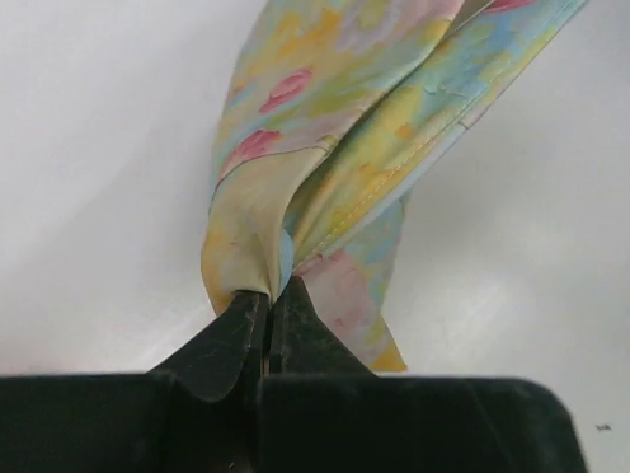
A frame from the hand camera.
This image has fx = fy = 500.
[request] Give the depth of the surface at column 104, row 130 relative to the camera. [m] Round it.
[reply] roughly 0.39 m
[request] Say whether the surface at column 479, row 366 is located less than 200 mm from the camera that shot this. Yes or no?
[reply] no
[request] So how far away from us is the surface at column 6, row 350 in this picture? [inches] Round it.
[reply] roughly 14 in
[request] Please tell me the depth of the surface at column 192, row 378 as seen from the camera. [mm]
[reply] roughly 73 mm
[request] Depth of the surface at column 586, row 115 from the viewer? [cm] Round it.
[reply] roughly 44 cm
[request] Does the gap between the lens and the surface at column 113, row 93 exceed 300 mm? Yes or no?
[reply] yes
